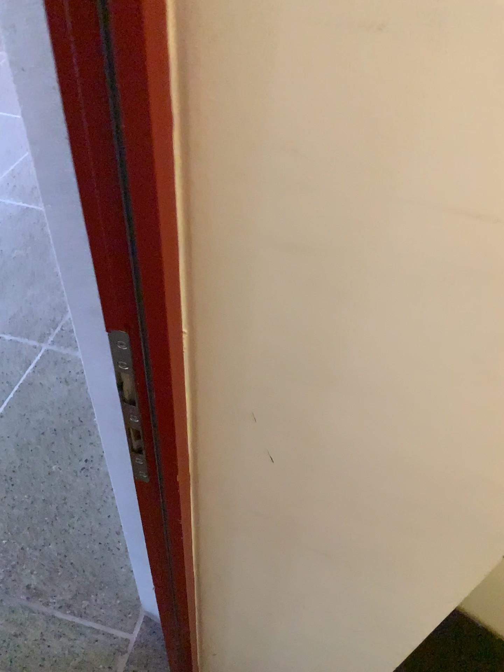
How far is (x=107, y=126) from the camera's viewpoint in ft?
0.98

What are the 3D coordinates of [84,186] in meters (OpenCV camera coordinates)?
(-0.11, -0.09, 0.36)

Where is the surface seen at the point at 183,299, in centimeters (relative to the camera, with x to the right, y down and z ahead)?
(-5, -2, 40)

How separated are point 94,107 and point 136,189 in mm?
47

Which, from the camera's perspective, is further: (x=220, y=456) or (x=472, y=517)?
(x=220, y=456)

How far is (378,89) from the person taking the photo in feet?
0.86

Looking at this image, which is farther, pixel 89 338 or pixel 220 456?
pixel 89 338

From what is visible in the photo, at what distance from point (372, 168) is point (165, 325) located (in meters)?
0.18

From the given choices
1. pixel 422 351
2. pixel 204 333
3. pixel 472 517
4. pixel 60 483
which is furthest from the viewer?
pixel 60 483

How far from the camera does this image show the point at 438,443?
0.43 m

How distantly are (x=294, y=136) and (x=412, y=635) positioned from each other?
685 mm

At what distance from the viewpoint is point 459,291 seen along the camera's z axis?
328 mm

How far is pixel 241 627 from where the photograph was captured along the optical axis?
900mm

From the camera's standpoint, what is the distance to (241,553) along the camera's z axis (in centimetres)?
70

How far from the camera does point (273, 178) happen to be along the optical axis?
0.31 metres

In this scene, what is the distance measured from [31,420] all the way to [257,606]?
3.48 feet

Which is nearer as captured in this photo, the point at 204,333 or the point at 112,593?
the point at 204,333

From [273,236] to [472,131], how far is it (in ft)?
0.41

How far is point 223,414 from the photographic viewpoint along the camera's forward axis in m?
0.49

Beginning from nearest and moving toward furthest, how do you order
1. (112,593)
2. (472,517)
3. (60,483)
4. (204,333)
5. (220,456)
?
(204,333) → (472,517) → (220,456) → (112,593) → (60,483)

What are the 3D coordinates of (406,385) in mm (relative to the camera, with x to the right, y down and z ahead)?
(111, 40, 398)

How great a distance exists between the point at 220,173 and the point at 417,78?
0.12 metres

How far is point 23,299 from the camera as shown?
199 cm
